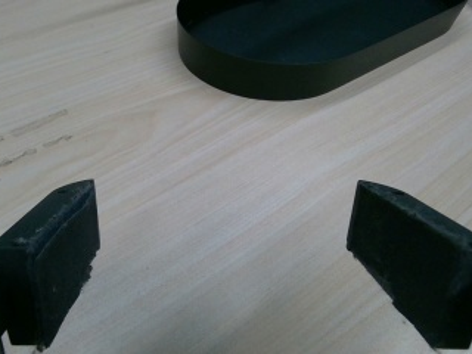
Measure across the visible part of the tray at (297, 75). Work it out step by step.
True size: about 19.7 cm
Edges: (179, 50), (410, 50)
Size in the image = 410 - 179 = 231 px
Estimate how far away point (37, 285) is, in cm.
6.5
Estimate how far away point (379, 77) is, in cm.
25.4
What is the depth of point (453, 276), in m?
0.063
